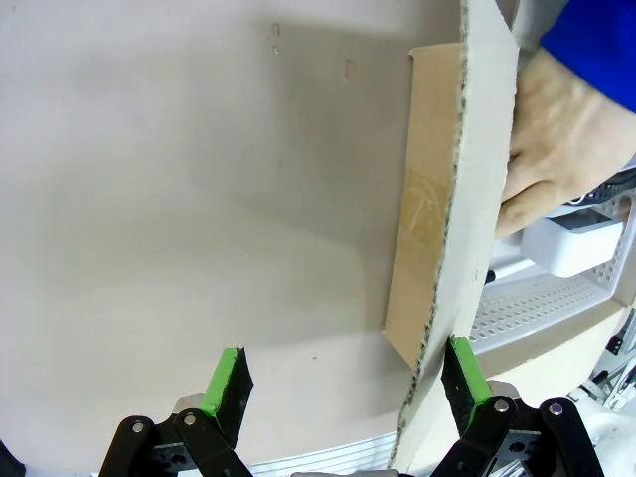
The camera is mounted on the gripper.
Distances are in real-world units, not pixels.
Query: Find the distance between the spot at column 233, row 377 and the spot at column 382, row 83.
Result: 0.220 metres.
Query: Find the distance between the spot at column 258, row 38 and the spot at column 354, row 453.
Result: 0.719 metres.
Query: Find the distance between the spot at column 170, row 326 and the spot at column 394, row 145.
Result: 0.224 metres.
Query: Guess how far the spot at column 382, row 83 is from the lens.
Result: 0.244 metres.
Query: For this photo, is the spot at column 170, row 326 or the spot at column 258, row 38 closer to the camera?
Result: The spot at column 258, row 38.
